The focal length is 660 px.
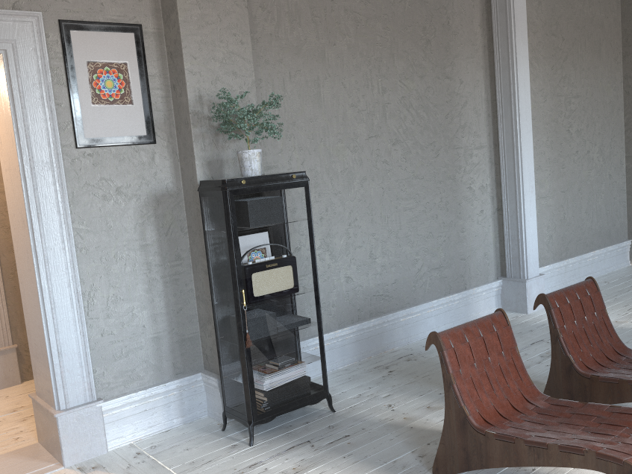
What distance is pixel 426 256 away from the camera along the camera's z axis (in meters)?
5.35

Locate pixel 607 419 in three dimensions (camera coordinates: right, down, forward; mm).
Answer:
(1220, 769, 2719)

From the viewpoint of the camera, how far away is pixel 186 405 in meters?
4.08

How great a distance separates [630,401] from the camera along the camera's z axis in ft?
10.4

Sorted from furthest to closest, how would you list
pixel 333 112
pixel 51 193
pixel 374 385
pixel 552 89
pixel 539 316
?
pixel 552 89
pixel 539 316
pixel 333 112
pixel 374 385
pixel 51 193

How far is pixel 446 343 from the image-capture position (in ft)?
9.71

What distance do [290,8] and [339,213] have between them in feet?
4.72

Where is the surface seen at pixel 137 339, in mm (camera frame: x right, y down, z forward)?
(-1033, 596, 3883)

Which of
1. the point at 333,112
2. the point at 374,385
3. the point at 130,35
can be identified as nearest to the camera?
the point at 130,35

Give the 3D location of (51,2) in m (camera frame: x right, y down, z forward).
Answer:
(-1.38, -1.23, 3.52)

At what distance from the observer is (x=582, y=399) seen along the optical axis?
3.37 metres

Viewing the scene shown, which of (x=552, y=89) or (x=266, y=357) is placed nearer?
(x=266, y=357)

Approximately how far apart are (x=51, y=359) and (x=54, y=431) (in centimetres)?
41

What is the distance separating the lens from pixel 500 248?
5.94 m

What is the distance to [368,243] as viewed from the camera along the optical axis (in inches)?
195

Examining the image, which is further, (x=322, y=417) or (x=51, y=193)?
(x=322, y=417)

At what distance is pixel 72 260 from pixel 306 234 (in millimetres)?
1278

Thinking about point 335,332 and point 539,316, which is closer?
point 335,332

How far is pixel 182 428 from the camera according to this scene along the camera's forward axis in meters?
4.00

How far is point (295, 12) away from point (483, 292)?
290cm

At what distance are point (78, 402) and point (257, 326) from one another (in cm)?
106

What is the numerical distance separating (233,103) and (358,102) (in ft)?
3.90

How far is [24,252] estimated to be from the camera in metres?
3.63
